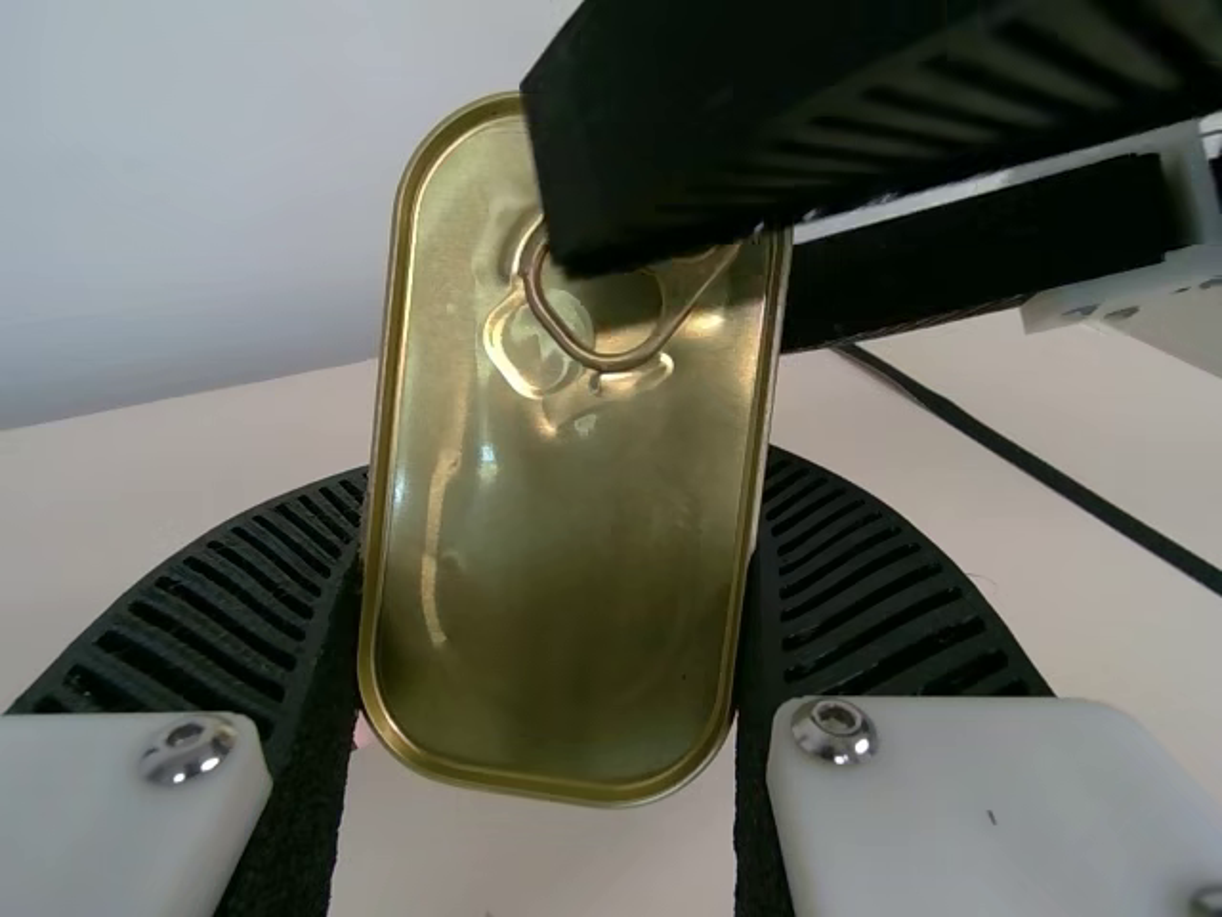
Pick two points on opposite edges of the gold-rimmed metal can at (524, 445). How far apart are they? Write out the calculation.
Real size ≈ 5.2 cm
Opposite edges: (376, 427), (761, 476)
Size in the image = sqrt((761 - 376)^2 + (476 - 427)^2) = 388 px
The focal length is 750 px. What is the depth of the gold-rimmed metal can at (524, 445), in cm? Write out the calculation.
Distance from the camera = focal length * real size / size in the image = 750 * 5.2 / 388 = 10.1 cm
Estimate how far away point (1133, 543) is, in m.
0.42
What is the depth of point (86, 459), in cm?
36.6
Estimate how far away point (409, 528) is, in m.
0.10
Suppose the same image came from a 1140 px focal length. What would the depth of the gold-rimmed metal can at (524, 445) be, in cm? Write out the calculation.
Distance from the camera = focal length * real size / size in the image = 1140 * 5.2 / 388 = 15.3 cm
